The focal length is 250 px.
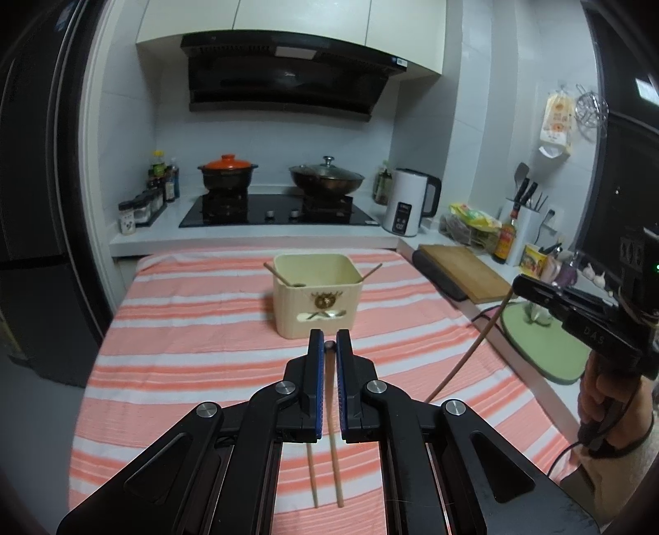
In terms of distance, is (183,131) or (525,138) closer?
(525,138)

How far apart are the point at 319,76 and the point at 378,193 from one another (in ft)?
2.271

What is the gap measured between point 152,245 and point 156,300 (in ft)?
0.818

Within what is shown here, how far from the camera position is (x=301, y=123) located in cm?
111.6

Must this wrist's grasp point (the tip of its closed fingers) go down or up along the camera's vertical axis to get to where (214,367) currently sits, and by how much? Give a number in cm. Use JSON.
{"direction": "down", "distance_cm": 13.2}

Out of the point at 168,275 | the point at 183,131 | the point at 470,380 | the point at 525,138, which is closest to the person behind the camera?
the point at 470,380

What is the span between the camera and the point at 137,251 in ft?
2.117

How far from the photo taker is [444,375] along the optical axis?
0.433 metres

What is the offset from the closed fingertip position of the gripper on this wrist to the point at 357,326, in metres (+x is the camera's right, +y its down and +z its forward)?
(0.065, 0.084, 0.409)

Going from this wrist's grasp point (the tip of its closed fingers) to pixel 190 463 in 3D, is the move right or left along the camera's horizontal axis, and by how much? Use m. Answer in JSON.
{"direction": "left", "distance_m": 0.033}

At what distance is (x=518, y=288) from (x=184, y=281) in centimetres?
67.8

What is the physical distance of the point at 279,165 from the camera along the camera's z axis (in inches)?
47.24

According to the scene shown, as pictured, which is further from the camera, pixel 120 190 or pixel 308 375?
pixel 120 190

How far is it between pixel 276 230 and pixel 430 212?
0.566 metres

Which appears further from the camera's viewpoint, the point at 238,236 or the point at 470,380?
the point at 238,236

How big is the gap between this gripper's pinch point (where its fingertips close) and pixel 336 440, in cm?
27.8

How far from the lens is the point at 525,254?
31.31 inches

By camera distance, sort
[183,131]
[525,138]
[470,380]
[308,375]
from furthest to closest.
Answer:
[183,131]
[525,138]
[470,380]
[308,375]

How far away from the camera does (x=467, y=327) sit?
557mm

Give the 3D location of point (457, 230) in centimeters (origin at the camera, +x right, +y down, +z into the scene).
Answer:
(52.9, -16.9, 92.9)

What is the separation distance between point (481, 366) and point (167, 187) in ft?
4.358

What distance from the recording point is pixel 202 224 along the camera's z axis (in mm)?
785

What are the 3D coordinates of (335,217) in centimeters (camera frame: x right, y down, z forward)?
(3.3, -21.6, 99.2)

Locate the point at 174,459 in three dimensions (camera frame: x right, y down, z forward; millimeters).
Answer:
(-40, 50, 44)

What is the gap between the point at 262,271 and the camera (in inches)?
26.91

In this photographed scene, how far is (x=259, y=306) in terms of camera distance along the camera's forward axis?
1.821 feet

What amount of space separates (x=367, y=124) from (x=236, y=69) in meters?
0.744
